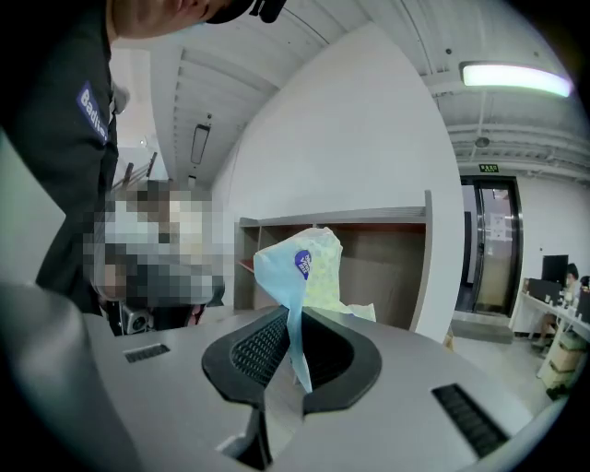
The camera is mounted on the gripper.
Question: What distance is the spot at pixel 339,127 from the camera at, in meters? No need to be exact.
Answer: The camera is 0.48 m from the spot at pixel 339,127.

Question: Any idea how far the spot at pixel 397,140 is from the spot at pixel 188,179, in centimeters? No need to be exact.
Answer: That's roughly 390 cm.

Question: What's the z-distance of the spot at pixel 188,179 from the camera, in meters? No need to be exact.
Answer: Depth: 2.73 m.

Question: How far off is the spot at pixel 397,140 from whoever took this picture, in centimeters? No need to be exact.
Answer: Close to 31 cm.

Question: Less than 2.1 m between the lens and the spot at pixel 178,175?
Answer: No

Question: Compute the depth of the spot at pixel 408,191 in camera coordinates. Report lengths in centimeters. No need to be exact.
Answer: I'd say 29 cm.

